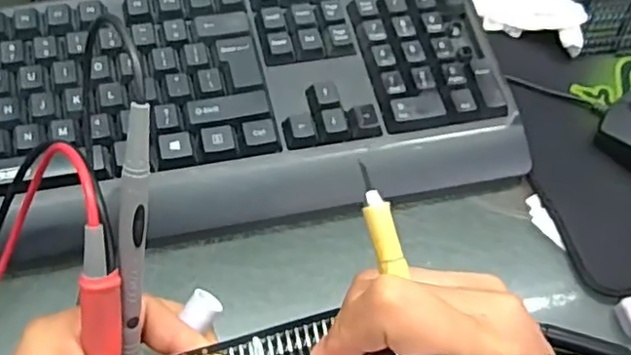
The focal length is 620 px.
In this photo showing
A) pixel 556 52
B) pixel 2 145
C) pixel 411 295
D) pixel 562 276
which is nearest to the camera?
pixel 411 295

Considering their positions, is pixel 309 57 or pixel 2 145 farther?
pixel 309 57

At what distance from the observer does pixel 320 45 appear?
0.387m

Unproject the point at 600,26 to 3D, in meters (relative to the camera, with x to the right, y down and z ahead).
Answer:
(0.186, -0.099, 0.444)

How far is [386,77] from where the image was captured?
381 millimetres

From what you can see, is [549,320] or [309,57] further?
[309,57]

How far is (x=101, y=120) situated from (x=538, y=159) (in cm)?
26.4

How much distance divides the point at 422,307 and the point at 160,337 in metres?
0.114

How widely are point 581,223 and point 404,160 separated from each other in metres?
0.107

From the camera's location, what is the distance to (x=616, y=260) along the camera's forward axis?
0.365m

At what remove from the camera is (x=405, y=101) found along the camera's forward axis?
37.6cm

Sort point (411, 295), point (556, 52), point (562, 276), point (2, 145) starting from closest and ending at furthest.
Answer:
point (411, 295), point (2, 145), point (562, 276), point (556, 52)

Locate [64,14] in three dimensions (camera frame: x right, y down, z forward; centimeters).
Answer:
(-15.1, -9.8, 36.5)

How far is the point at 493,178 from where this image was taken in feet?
1.279

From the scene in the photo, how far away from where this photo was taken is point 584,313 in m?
0.349

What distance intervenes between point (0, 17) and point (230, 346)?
9.72 inches

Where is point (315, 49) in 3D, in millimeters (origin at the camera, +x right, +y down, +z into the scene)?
(-1, -78, 385)

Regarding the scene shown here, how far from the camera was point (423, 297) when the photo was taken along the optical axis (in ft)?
0.664

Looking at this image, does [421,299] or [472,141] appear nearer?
[421,299]

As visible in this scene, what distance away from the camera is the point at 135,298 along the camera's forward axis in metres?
0.234

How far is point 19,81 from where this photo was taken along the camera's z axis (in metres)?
0.342

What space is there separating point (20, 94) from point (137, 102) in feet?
0.217

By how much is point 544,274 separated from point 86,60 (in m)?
0.289
